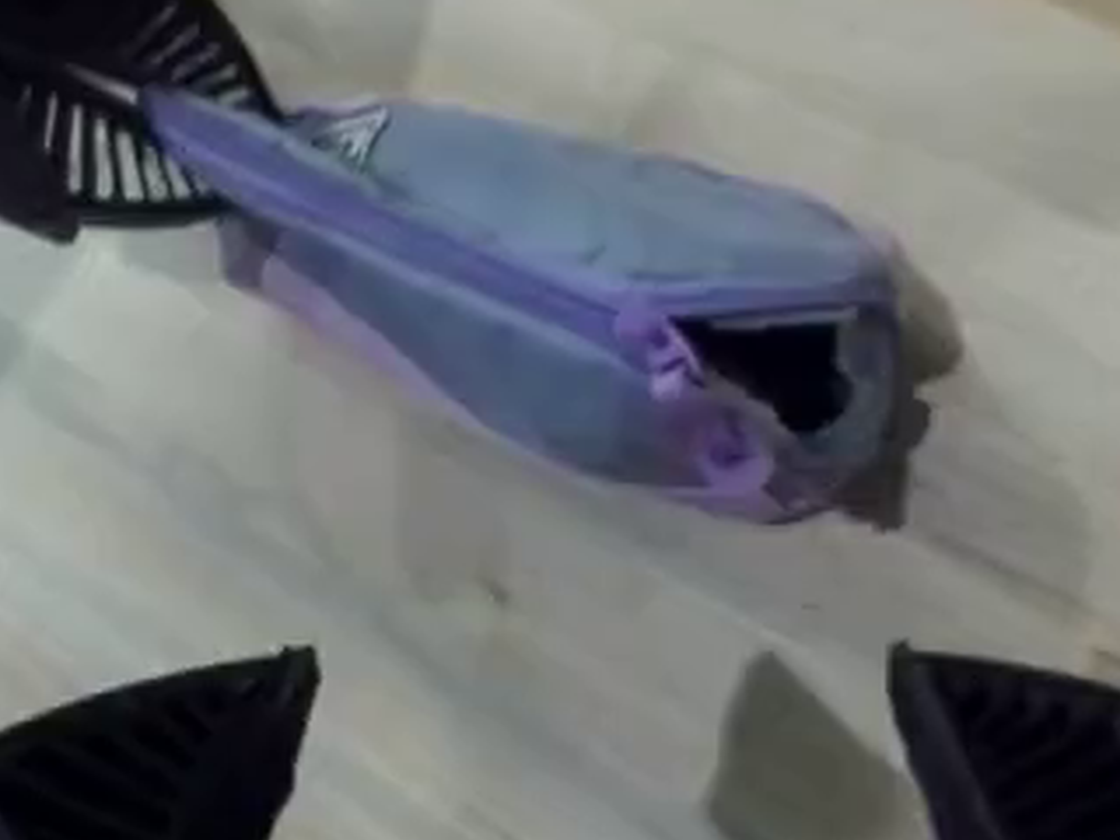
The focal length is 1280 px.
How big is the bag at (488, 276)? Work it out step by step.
True span ~ 17.5 cm
Edges: (231, 203), (894, 392)
Span in the image = sqrt((894 - 231)**2 + (392 - 203)**2) = 689 px
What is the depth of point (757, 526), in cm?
35.6
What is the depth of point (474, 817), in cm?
39.2
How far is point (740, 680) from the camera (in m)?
0.356
